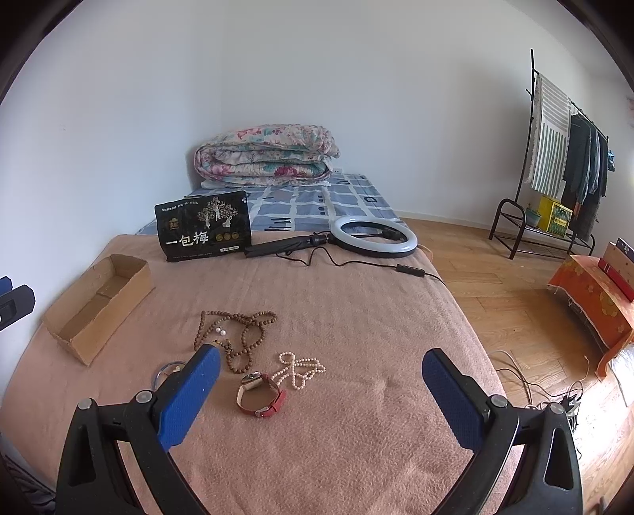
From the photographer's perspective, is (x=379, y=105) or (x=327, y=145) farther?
(x=379, y=105)

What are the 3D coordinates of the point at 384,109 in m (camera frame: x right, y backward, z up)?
(0.445, -1.350, 1.136)

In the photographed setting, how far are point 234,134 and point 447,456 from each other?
1.370 metres

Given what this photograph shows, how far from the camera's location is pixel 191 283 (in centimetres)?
47.3

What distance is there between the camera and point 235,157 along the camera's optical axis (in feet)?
3.567

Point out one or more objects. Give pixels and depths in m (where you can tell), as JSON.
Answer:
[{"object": "empty cardboard box", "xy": [99, 307]}, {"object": "white pearl necklace", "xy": [299, 367]}, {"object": "clothes rack", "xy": [555, 166]}, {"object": "brown wooden bead necklace", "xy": [246, 337]}, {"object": "trailing cable", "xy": [377, 264]}, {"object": "red-strapped watch", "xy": [260, 394], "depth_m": 0.285}]

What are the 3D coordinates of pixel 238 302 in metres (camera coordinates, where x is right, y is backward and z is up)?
(-0.150, -0.434, -0.051)

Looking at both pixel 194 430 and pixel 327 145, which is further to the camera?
pixel 327 145

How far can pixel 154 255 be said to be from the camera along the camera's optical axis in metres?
0.561

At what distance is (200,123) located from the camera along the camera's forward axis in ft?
3.574

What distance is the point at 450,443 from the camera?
0.220 metres

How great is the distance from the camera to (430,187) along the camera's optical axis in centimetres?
164.5

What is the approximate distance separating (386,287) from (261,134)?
0.990 m

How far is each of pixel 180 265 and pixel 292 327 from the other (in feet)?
1.139

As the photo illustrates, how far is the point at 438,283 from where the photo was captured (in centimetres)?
53.4

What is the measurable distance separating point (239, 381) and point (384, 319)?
260 millimetres

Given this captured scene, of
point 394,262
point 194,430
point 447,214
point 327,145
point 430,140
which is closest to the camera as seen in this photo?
point 194,430

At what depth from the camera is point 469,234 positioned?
164.2 centimetres
